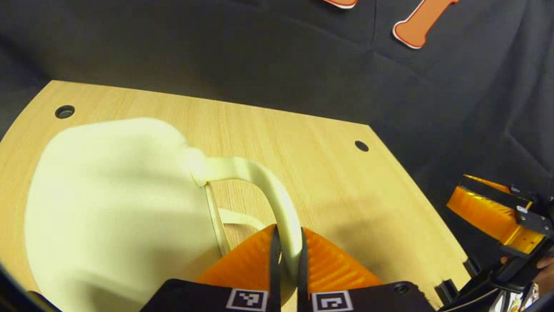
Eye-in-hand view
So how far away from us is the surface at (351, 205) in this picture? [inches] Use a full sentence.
The range from the camera to the surface at (351, 205) is 21.8 inches.
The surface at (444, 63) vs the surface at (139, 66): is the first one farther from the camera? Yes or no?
Yes.
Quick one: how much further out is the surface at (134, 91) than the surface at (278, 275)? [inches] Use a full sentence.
Relative to the camera, the surface at (134, 91) is deeper than the surface at (278, 275) by 19.1 inches.
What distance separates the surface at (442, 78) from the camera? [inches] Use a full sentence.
Looking through the camera, the surface at (442, 78) is about 23.3 inches away.
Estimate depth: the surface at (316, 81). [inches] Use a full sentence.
The estimated depth of the surface at (316, 81) from the camera is 24.4 inches.
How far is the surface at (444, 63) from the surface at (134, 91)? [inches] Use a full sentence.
Between the surface at (444, 63) and the surface at (134, 91), the distance is 40.0 inches.
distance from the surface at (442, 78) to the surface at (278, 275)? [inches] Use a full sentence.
The direct distance between the surface at (442, 78) and the surface at (278, 275) works out to 32.9 inches.
